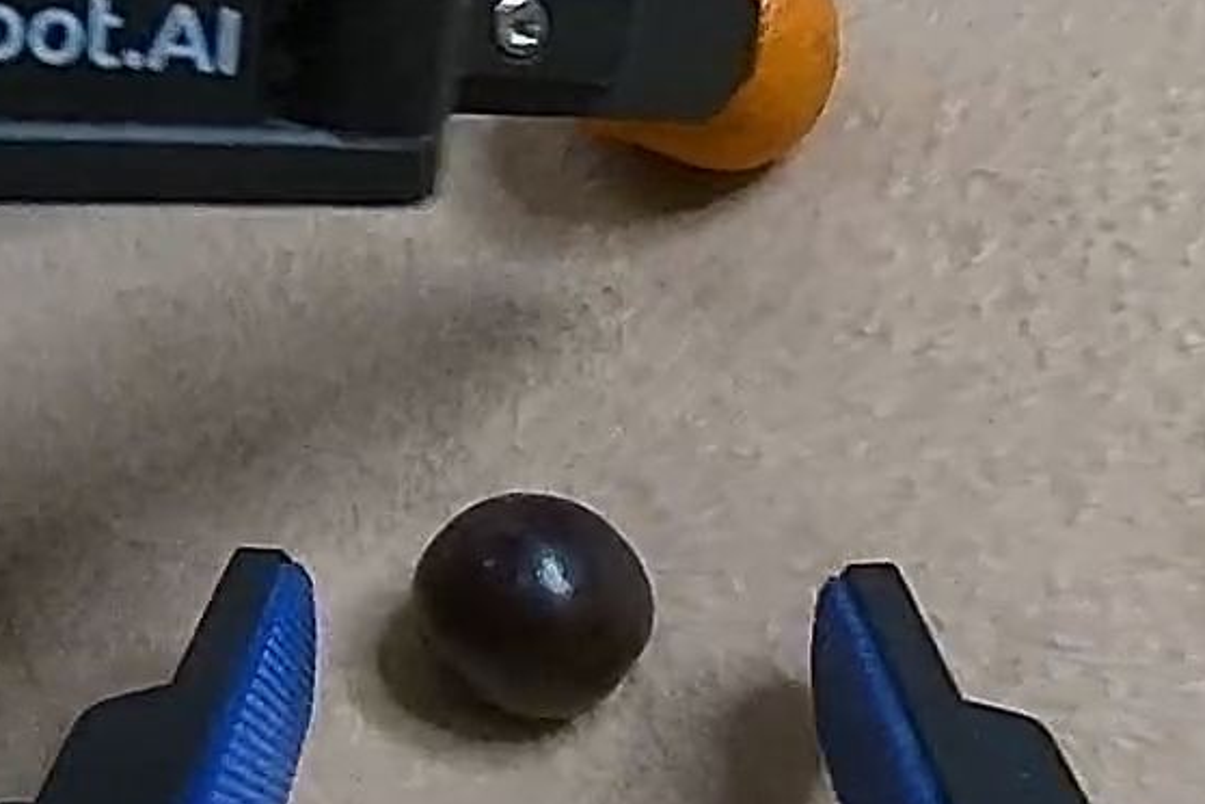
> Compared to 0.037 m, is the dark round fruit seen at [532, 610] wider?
No.
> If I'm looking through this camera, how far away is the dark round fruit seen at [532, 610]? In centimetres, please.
12.6 cm.
